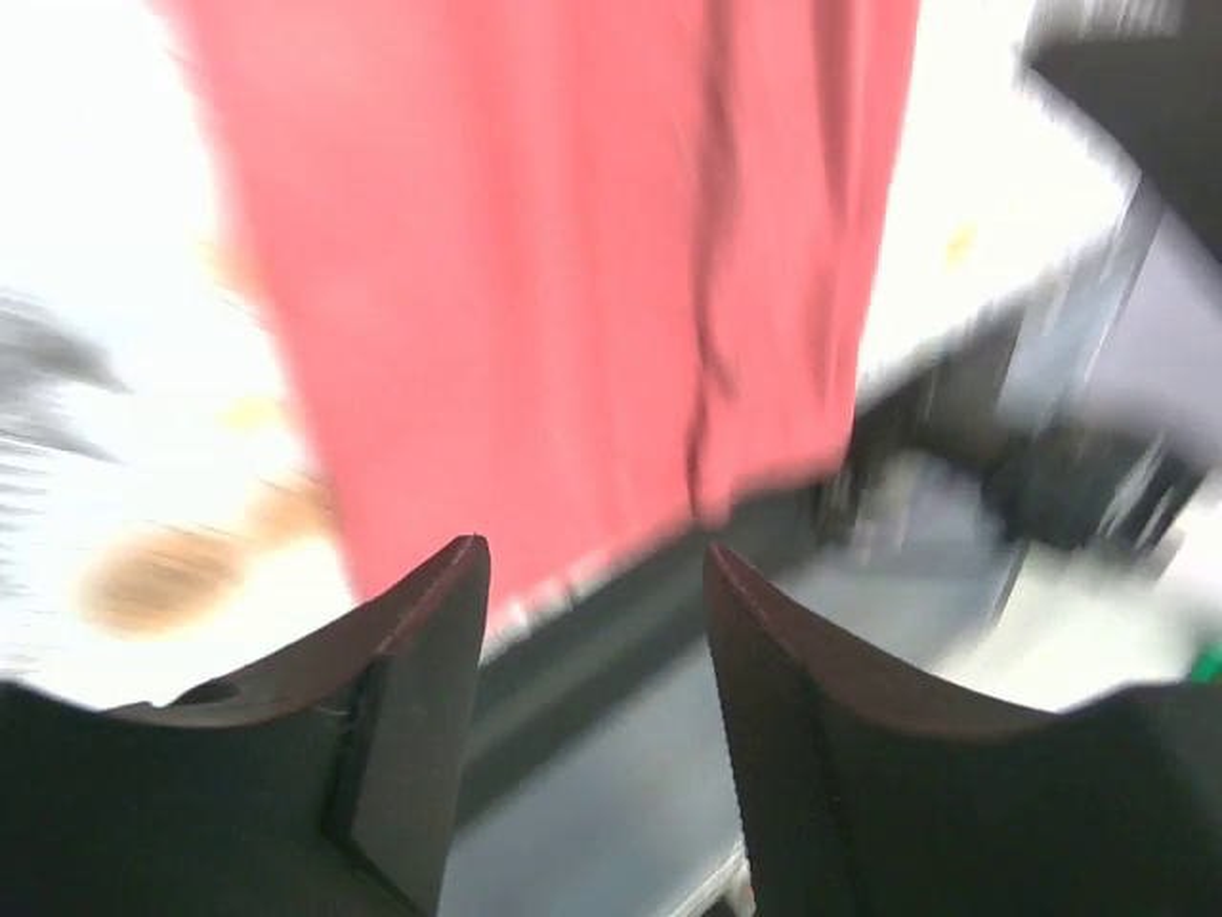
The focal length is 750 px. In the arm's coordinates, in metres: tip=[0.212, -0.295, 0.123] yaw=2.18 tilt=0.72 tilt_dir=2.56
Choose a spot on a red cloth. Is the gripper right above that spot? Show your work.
Red cloth: at (566, 237)
Going straight down, the gripper lands at: (357, 356)
Error right in the picture ≈ 0.074 m
Error up in the picture ≈ 0.019 m
Picture right, in the arm's axes = (cos(yaw), sin(yaw)) = (cos(2.18), sin(2.18)) = (-0.572, 0.820)
Picture up, in the arm's axes = (-sin(yaw), cos(yaw)) = (-0.820, -0.572)
Move = error right * picture right + error up * picture up = 0.074 * (-0.572, 0.820) + 0.019 * (-0.820, -0.572) = (-0.058, 0.050) m
Goal = tip + move = (0.212, -0.295) + (-0.058, 0.050) = (0.154, -0.245) m
Length of the move = sqrt((-0.058)^2 + 0.050^2) = 0.077 m
Lined up (within 0.02 m)? 0.077 >= 0.02, so no
